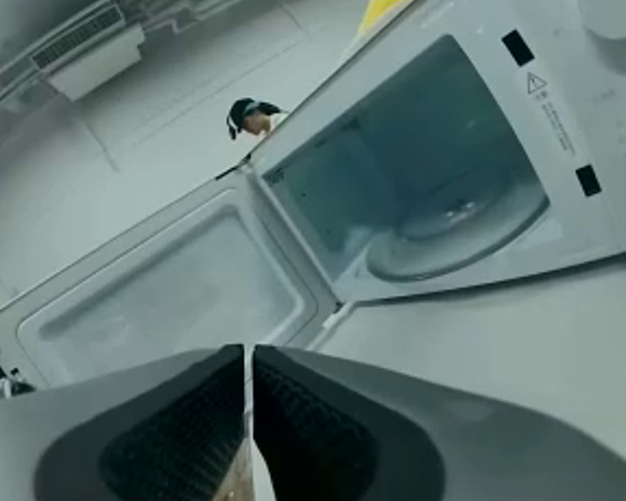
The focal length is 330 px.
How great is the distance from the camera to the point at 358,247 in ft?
1.632

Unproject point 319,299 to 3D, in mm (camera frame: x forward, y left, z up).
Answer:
(440, -9, -65)

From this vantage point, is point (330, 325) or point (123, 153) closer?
point (330, 325)

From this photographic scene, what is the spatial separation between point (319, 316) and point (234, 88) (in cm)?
313.0

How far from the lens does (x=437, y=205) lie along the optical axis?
46.6 cm

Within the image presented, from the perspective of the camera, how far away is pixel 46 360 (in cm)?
25.2

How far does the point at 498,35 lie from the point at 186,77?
11.082 feet

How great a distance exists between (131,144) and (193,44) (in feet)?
4.060

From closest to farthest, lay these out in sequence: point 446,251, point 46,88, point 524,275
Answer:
1. point 524,275
2. point 446,251
3. point 46,88

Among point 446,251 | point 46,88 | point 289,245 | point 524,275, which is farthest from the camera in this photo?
point 46,88

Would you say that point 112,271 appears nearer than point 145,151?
Yes

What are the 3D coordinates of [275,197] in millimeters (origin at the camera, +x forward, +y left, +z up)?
(417, 47, 68)

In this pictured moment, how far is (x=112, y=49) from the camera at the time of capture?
221.4 centimetres

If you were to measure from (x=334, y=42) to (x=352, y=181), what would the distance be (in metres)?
3.332

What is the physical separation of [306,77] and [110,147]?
214.9 cm

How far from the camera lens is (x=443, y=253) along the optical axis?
1.095ft

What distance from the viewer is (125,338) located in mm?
307

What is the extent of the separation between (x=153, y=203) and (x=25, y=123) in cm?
175.8

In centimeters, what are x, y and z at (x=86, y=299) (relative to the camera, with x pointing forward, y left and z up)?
(28.2, 22.2, -5.7)

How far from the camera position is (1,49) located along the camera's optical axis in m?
1.705

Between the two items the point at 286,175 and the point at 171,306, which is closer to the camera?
the point at 171,306

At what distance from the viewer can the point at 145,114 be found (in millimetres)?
2782

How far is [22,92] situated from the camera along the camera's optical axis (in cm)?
207.0
